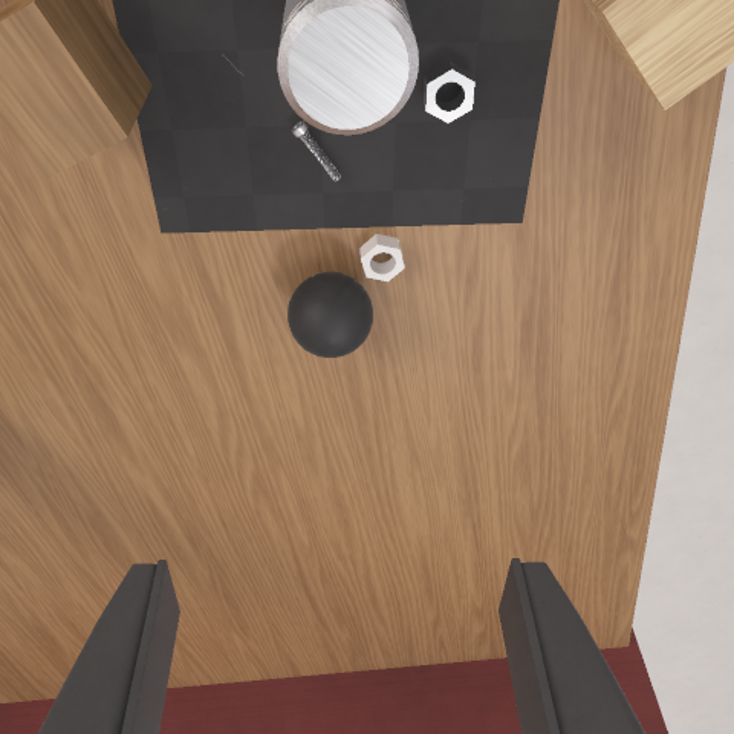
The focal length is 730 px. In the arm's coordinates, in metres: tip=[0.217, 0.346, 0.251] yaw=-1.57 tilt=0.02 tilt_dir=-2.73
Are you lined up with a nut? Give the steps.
Nut: pixel (456, 104)
Spot straight below the gripper: (331, 114)
Error right in the picture ≈ 0.070 m
Error up in the picture ≈ -0.047 m
Picture right, in the arm's axes = (cos(yaw), sin(yaw)) = (cos(-1.57), sin(-1.57)) = (0.001, -1.000)
Picture up, in the arm's axes = (-sin(yaw), cos(yaw)) = (1.000, 0.001)
Move = error right · picture right + error up · picture up = 0.070 · (0.001, -1.000) + (-0.047) · (1.000, 0.001) = (-0.047, -0.070) m
Goal = tip + move = (0.217, 0.346) + (-0.047, -0.070) = (0.170, 0.276) m
Length of the move = √((-0.047)² + (-0.070)²) = 0.084 m
Lined up (within 0.02 m)? 0.084 ≥ 0.02, so no
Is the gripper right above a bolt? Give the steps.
Bolt: pixel (315, 149)
Spot straight below the gripper: (331, 114)
Error right in the picture ≈ -0.009 m
Error up in the picture ≈ -0.073 m
Picture right, in the arm's axes = (cos(yaw), sin(yaw)) = (cos(-1.57), sin(-1.57)) = (0.001, -1.000)
Picture up, in the arm's axes = (-sin(yaw), cos(yaw)) = (1.000, 0.001)
Move = error right · picture right + error up · picture up = -0.009 · (0.001, -1.000) + (-0.073) · (1.000, 0.001) = (-0.073, 0.009) m
Goal = tip + move = (0.217, 0.346) + (-0.073, 0.009) = (0.144, 0.355) m
Length of the move = √((-0.073)² + 0.009²) = 0.074 m
Lined up (within 0.02 m)? 0.074 ≥ 0.02, so no
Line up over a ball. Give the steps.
Ball: pixel (331, 314)
Spot straight below the gripper: (331, 114)
Error right in the picture ≈ -0.001 m
Error up in the picture ≈ -0.161 m
Picture right, in the arm's axes = (cos(yaw), sin(yaw)) = (cos(-1.57), sin(-1.57)) = (0.001, -1.000)
Picture up, in the arm's axes = (-sin(yaw), cos(yaw)) = (1.000, 0.001)
Move = error right · picture right + error up · picture up = -0.001 · (0.001, -1.000) + (-0.161) · (1.000, 0.001) = (-0.161, 0.001) m
Goal = tip + move = (0.217, 0.346) + (-0.161, 0.001) = (0.056, 0.347) m
Length of the move = √((-0.161)² + 0.001²) = 0.161 m
Lined up already (within 0.02 m)? 0.161 ≥ 0.02, so no
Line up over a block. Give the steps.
Block: pixel (55, 78)
Spot straight below the gripper: (331, 114)
Error right in the picture ≈ -0.128 m
Error up in the picture ≈ -0.009 m (as if seen from straight overhead; perspective puts the point's pixel above the landing spot)
Picture right, in the arm's axes = (cos(yaw), sin(yaw)) = (cos(-1.57), sin(-1.57)) = (0.001, -1.000)
Picture up, in the arm's axes = (-sin(yaw), cos(yaw)) = (1.000, 0.001)
Move = error right · picture right + error up · picture up = -0.128 · (0.001, -1.000) + (-0.009) · (1.000, 0.001) = (-0.009, 0.128) m
Goal = tip + move = (0.217, 0.346) + (-0.009, 0.128) = (0.208, 0.474) m
Length of the move = √((-0.009)² + 0.128²) = 0.128 m
Lined up already (within 0.02 m)? 0.128 ≥ 0.02, so no
